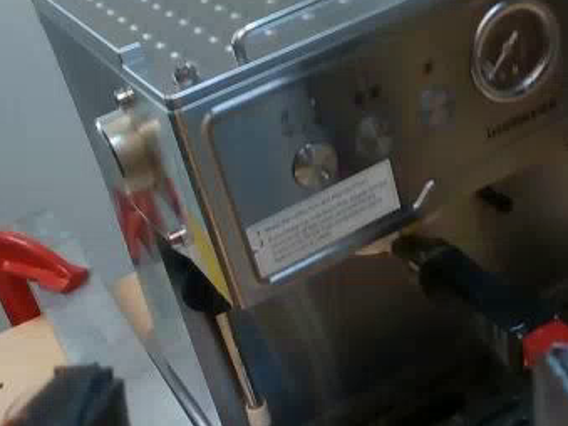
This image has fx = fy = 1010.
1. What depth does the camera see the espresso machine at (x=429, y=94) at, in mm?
approximately 426 millimeters
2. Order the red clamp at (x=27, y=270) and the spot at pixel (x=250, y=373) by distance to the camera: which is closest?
the spot at pixel (x=250, y=373)
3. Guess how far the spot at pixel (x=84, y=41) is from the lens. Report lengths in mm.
approximately 479 millimeters
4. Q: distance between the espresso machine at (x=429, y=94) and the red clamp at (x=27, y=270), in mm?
approximately 509 millimeters
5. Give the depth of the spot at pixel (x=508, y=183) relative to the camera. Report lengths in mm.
approximately 609 millimeters
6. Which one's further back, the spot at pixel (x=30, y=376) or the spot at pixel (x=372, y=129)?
the spot at pixel (x=30, y=376)
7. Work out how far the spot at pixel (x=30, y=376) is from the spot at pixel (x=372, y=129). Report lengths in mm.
approximately 497 millimeters
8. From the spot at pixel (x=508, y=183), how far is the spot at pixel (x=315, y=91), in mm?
approximately 243 millimeters
